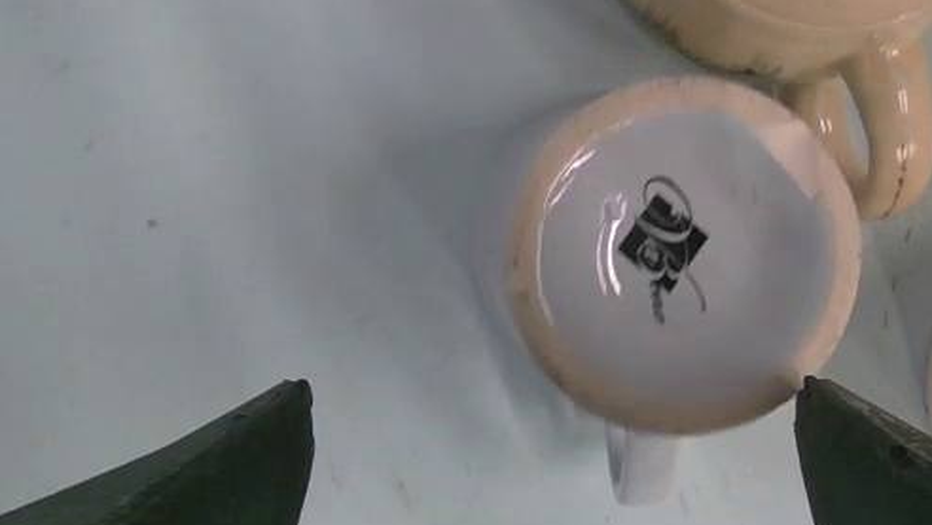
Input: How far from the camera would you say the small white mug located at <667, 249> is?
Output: Its depth is about 16 centimetres.
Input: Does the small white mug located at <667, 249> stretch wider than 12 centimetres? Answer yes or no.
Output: no
